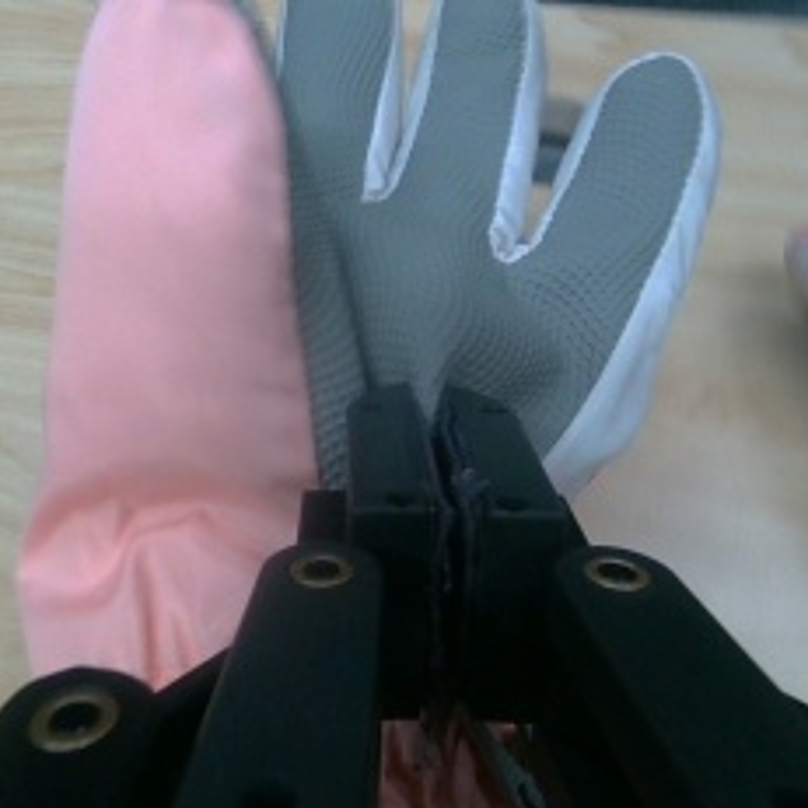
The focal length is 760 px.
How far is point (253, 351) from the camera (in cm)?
12.7
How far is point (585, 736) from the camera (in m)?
0.067
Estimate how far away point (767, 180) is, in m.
0.265
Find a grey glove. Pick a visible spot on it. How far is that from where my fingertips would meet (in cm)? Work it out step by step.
Where the fingertips would meet: at (408, 463), depth ≈ 11.2 cm
Grey glove: at (484, 246), depth ≈ 12.6 cm
Forward = object depth - fingertip depth = 12.6 - 11.2 = 1.4 cm
Right of the fingertips ≈ 1.4 cm
Down from the fingertips ≈ -3.5 cm
Distance = √(forward² + right² + down²) = √(1.4² + 1.4² + (-3.5)²) = 4.0 cm
